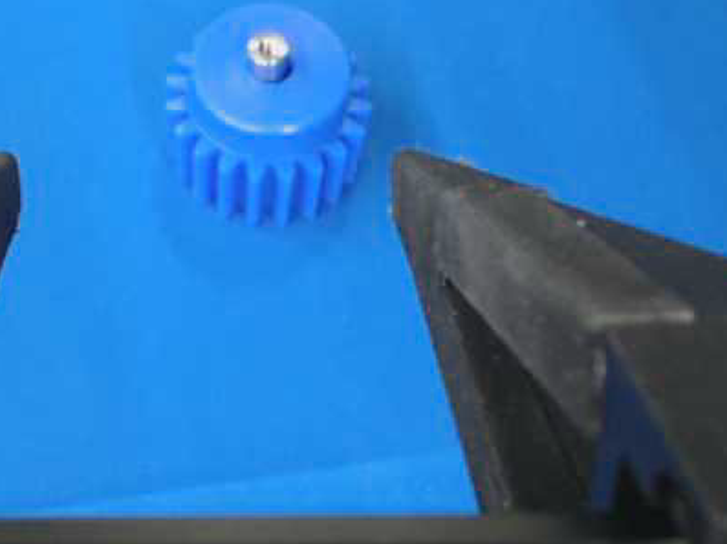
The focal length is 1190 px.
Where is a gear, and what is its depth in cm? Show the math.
Position in the image: (268, 108)
Edges: (269, 4), (269, 220)
Size in pixels = 220 - 4 = 216 px
Physical size ≈ 6.8 cm
Distance from the camera = focal length · physical size / size in pixels = 1190 · 6.8 / 216 = 37.5 cm
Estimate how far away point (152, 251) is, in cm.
36.9
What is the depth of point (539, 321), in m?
0.099
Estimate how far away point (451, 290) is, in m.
0.134
